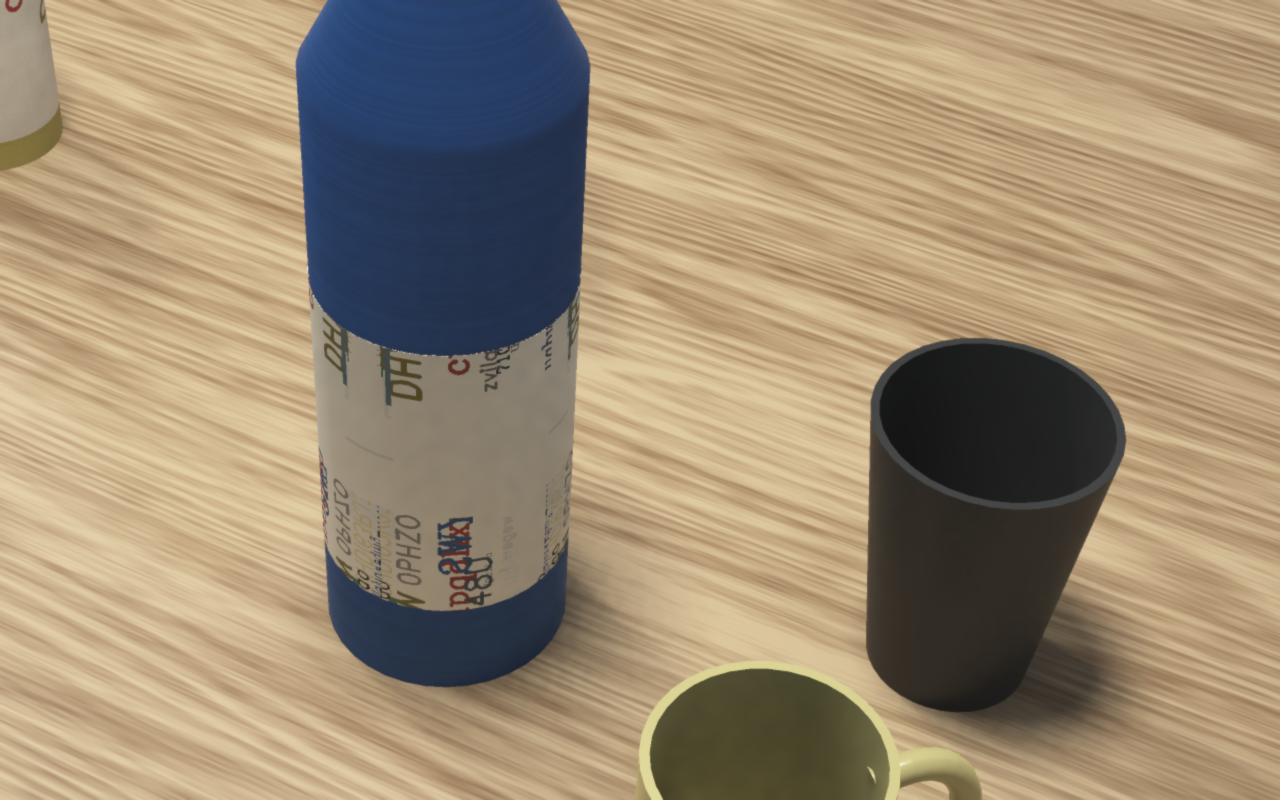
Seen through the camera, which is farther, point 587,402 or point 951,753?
point 587,402

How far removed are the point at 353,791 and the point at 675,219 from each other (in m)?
0.350

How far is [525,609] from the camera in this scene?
0.751 m

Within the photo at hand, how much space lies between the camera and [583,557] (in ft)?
2.668

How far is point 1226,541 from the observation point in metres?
0.839

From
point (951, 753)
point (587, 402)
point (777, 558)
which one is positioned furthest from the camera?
point (587, 402)

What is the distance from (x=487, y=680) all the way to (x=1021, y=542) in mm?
199

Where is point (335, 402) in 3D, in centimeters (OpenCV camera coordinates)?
(-9.9, 0.1, 69.2)

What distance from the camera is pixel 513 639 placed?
0.757 meters

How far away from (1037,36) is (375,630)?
1.780ft

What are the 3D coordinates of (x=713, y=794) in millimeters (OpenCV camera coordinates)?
(23, 123, 669)

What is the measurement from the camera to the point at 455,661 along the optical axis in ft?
2.469

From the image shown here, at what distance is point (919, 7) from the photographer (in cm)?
112.8

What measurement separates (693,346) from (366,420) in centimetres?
25.3

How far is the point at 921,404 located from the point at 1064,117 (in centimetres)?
35.6

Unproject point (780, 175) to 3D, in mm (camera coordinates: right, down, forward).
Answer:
(66, -106, 1007)

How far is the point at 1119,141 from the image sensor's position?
1044 mm

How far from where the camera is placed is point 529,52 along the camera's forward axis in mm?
612

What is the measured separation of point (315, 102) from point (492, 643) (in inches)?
8.70

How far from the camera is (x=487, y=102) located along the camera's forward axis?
0.607m

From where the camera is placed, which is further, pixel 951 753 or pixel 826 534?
pixel 826 534

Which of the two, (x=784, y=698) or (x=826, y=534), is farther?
(x=826, y=534)

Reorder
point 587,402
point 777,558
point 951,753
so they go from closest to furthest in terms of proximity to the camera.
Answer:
point 951,753 → point 777,558 → point 587,402
